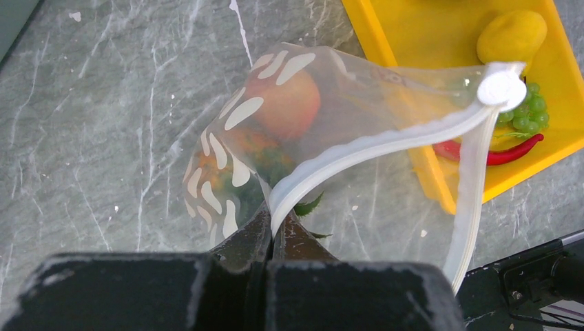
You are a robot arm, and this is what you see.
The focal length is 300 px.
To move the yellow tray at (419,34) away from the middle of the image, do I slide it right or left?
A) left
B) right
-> B) right
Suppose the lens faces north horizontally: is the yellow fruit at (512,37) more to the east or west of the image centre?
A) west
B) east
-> B) east
